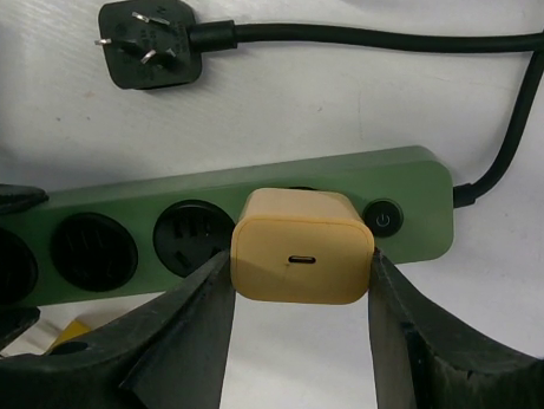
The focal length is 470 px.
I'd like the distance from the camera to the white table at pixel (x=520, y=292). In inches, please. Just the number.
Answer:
9
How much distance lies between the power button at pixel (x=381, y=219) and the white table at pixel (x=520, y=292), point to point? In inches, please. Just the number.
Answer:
4
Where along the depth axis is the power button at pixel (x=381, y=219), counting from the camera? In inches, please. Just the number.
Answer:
7
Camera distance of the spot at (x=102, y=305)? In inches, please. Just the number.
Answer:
10
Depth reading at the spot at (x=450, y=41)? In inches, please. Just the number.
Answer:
7
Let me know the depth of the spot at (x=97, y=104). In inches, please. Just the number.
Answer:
8
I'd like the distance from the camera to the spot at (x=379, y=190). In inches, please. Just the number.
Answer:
7
